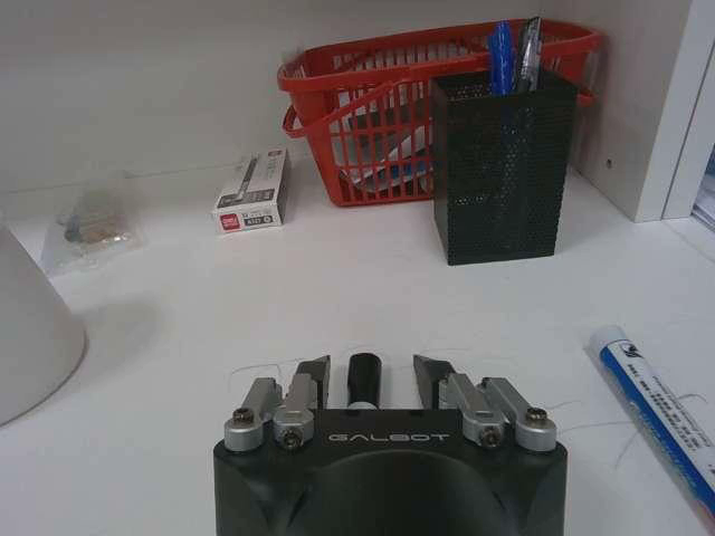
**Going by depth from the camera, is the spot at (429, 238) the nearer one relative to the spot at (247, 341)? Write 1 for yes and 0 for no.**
0

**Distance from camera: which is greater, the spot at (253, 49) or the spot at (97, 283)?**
The spot at (253, 49)

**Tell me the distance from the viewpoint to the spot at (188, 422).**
217 millimeters

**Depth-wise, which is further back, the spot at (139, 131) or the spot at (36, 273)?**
The spot at (139, 131)

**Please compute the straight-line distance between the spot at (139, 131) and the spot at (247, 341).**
376 millimeters

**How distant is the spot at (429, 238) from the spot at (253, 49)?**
298 millimeters

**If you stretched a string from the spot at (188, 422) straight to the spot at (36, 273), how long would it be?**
124 millimeters

